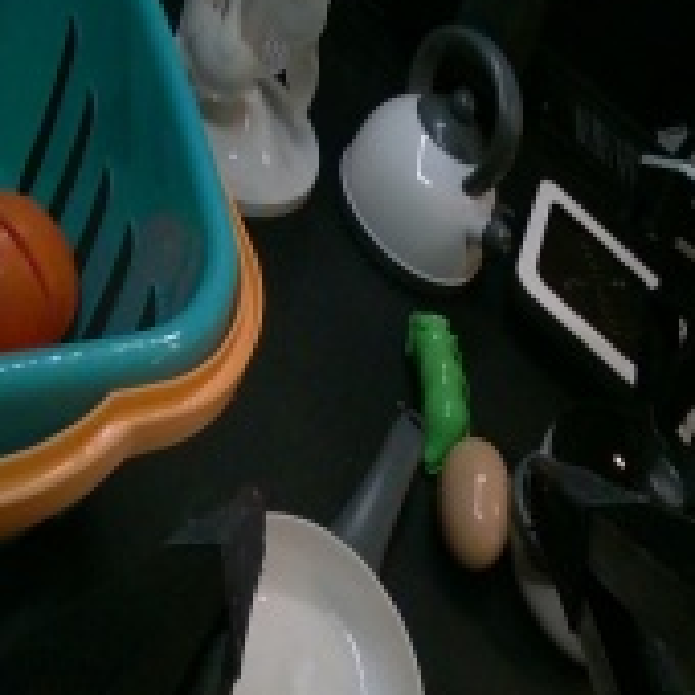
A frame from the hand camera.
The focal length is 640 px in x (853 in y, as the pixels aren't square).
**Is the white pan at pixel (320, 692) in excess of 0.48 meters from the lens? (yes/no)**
no

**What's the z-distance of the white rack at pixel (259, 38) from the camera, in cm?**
roughly 41.1 centimeters

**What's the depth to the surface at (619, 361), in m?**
roughly 0.484 meters

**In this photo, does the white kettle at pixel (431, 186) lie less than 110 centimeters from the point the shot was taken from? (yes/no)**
yes

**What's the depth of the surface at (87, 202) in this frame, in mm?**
roughly 298 millimeters

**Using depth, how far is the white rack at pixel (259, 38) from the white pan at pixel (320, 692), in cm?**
roughly 29.5 centimeters

